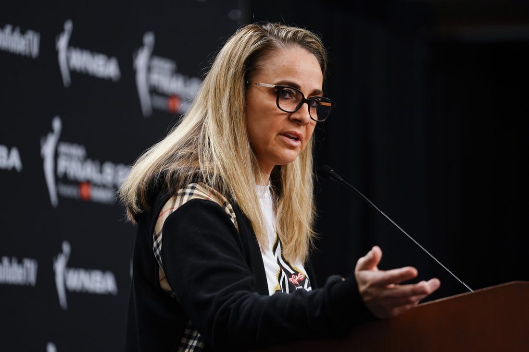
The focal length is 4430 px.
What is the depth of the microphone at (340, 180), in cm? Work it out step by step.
Edges: (321, 166), (473, 291)
True size across the line of sight ≈ 30.8 cm
Size in pixels = √((473 − 321)² + (291 − 166)²) = 197 px
Depth = focal length × true size ÷ size in pixels = 4430 × 30.8 ÷ 197 = 692.6 cm
